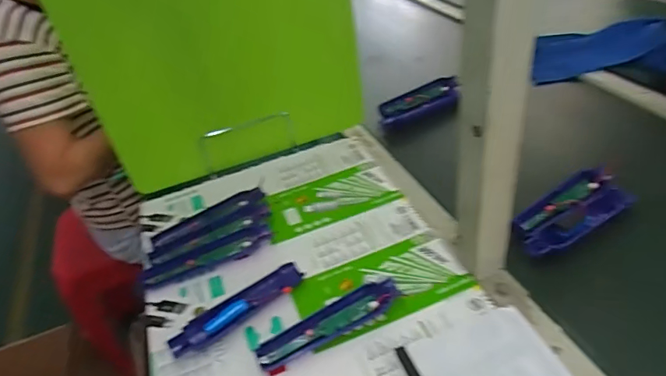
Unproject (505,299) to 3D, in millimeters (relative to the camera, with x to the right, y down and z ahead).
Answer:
(194, 126, 520)

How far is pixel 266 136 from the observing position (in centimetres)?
76.9

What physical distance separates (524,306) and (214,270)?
1.239 feet

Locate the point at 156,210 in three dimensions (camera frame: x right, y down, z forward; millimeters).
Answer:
(-274, 35, 717)

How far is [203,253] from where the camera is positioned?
61.4 cm

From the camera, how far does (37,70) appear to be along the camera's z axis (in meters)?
0.75

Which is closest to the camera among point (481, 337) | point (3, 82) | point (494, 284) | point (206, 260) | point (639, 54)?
point (481, 337)

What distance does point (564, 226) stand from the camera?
56.7 cm

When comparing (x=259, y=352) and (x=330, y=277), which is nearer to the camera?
(x=259, y=352)

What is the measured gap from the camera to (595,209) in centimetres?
58.1

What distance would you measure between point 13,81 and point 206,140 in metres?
0.32

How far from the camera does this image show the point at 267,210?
2.191 ft

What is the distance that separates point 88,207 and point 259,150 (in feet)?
1.40

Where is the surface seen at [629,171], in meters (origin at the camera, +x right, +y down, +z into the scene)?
(0.498, -0.028, 0.773)

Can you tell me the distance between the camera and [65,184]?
801mm

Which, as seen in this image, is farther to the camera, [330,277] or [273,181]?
[273,181]

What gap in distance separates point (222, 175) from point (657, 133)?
709 mm

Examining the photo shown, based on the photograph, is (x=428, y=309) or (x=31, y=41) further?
(x=31, y=41)

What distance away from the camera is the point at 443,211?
630mm

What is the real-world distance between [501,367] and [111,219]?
0.82m

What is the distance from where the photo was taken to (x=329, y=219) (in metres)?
0.65

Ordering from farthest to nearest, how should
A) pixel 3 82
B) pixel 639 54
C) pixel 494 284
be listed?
pixel 639 54 > pixel 3 82 > pixel 494 284

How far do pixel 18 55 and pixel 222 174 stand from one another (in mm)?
367
